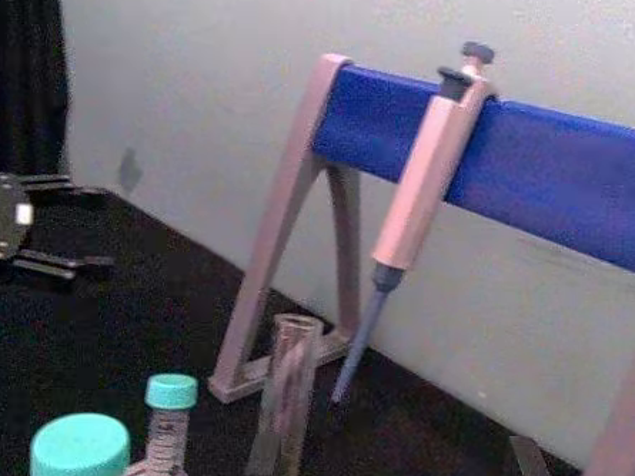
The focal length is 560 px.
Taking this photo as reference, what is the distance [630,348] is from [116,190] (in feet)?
2.552

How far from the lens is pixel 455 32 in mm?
460

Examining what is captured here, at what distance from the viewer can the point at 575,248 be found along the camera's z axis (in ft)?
0.936

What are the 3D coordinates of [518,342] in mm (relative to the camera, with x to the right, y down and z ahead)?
(169, 88, 454)

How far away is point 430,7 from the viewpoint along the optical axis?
47.4 cm

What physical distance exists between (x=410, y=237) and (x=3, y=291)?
44.6 cm

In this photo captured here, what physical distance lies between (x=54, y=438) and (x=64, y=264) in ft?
0.612

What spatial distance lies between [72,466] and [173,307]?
0.390m

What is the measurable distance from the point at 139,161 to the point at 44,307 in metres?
0.348

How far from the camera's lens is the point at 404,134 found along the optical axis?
36.7 cm

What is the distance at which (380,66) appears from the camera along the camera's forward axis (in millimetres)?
521

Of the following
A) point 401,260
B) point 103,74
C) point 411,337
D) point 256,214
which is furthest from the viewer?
point 103,74

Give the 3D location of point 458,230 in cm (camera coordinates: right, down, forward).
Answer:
(12.3, -0.7, 48.0)

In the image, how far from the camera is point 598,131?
0.937ft

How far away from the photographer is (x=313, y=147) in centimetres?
41.8

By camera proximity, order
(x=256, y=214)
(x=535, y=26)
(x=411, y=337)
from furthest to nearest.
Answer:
(x=256, y=214), (x=411, y=337), (x=535, y=26)

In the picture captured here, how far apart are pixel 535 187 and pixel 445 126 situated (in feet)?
0.199

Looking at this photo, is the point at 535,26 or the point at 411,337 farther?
the point at 411,337

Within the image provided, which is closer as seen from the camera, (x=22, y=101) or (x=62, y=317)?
(x=62, y=317)

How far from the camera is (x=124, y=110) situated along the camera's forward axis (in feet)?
2.831

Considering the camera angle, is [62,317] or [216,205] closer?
[62,317]

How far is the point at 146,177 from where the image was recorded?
0.853 meters

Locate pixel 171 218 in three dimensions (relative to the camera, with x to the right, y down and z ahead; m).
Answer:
(-0.203, -0.026, 0.819)
